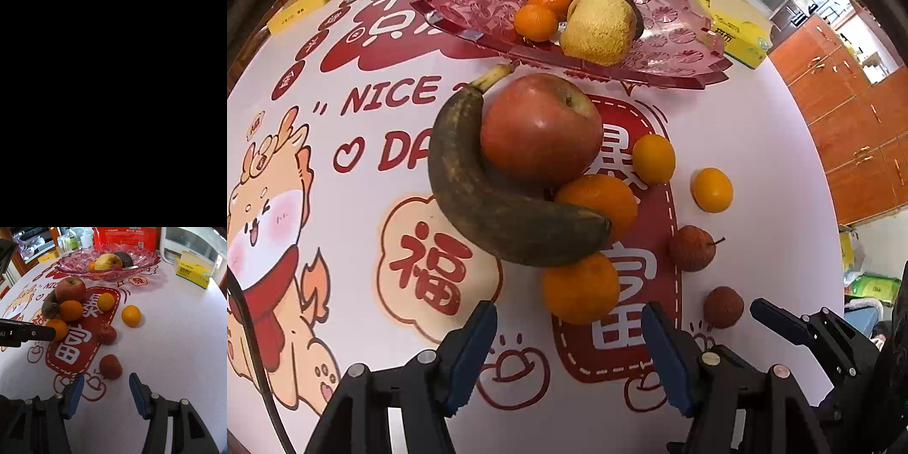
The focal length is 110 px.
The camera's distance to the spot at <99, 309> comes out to 189 millimetres.
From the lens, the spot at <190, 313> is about 195 millimetres away.
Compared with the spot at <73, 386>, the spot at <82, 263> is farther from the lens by 189 millimetres.
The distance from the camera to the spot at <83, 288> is 184 millimetres.
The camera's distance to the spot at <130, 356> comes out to 158 millimetres.
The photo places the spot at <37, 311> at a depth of 219 millimetres.
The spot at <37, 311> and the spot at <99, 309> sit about 176 millimetres from each other.
